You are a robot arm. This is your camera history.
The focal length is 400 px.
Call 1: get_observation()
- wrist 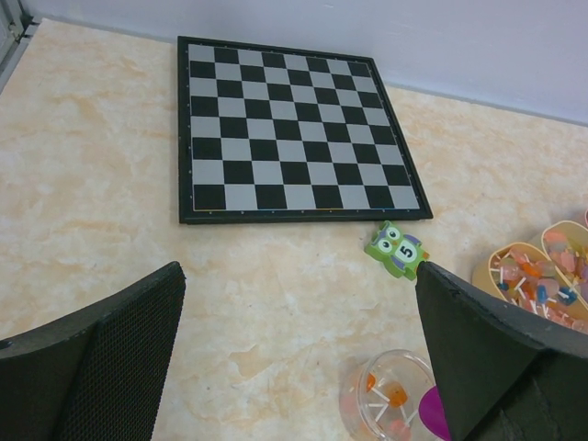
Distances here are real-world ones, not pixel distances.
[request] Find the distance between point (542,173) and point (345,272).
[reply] 41.5 cm
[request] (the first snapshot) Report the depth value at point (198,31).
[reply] 61.6 cm
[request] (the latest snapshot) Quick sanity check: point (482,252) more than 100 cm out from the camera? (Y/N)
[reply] N
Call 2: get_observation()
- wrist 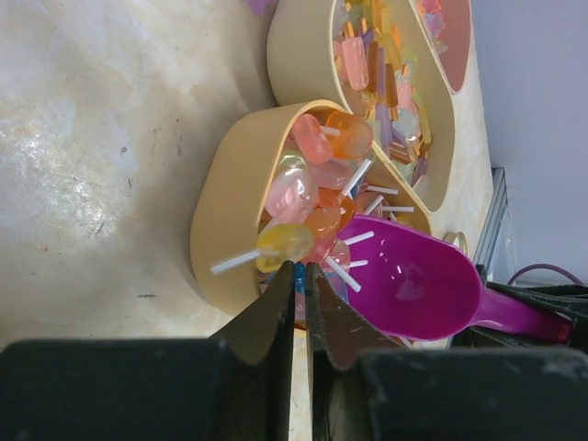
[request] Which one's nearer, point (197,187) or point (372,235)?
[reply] point (197,187)
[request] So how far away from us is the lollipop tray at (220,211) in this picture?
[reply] 15.2 cm
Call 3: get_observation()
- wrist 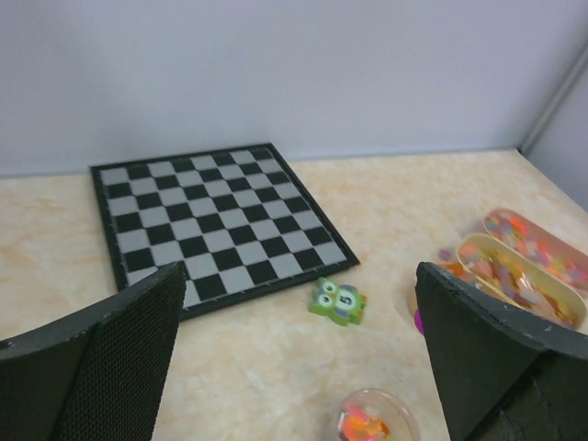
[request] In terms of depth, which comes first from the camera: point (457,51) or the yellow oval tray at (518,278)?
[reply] the yellow oval tray at (518,278)
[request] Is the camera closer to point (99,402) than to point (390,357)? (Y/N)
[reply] Y
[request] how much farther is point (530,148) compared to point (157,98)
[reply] 33.7 cm
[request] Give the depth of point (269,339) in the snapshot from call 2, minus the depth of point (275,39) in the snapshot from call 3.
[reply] -54.2 cm
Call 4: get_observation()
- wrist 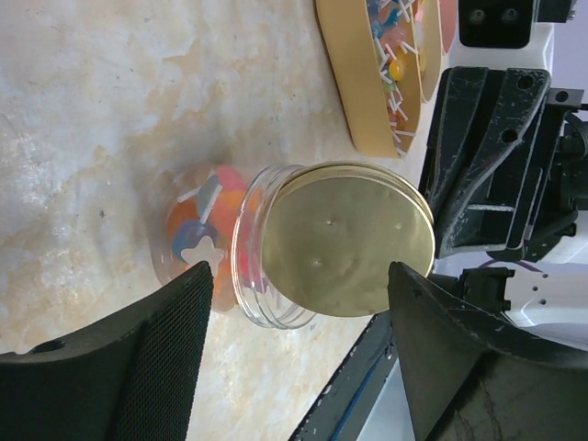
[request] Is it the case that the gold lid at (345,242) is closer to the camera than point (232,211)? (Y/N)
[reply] Y
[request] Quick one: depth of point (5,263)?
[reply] 14.3 cm
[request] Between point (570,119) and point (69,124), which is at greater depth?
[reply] point (570,119)
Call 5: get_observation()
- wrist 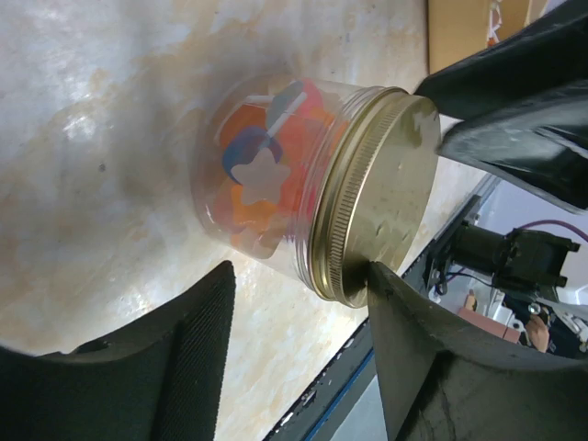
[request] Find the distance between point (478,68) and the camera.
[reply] 15.9 cm
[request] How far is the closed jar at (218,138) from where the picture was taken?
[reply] 15.5 cm
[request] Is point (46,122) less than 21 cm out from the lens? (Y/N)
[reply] Y
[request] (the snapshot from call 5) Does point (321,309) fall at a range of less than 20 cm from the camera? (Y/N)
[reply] N
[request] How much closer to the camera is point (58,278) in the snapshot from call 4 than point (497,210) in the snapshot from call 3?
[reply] 52.0 cm
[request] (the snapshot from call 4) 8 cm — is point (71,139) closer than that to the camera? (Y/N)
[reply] N
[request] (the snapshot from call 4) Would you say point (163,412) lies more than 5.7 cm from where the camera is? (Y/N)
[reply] Y
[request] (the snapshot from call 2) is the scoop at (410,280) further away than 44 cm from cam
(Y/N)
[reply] N
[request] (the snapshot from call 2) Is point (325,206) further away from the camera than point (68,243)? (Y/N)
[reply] Y
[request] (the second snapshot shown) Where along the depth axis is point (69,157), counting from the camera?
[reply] 13.1 cm
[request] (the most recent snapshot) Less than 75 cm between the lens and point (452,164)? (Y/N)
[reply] Y
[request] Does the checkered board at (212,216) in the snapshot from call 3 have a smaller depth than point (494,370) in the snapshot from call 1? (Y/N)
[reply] N
